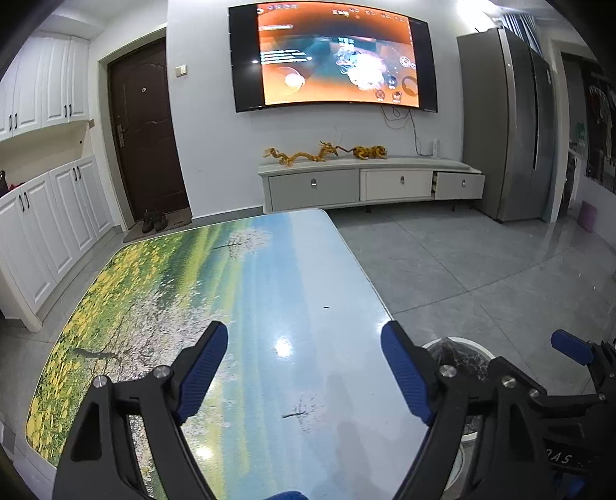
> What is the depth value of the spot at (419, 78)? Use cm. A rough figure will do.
around 125 cm
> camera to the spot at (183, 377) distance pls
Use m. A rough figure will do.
around 0.07 m
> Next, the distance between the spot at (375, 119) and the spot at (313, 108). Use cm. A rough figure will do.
around 47 cm
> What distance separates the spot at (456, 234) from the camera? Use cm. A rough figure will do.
around 136 cm
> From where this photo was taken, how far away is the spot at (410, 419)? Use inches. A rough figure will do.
around 6 in
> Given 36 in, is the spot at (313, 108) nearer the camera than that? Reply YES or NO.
NO
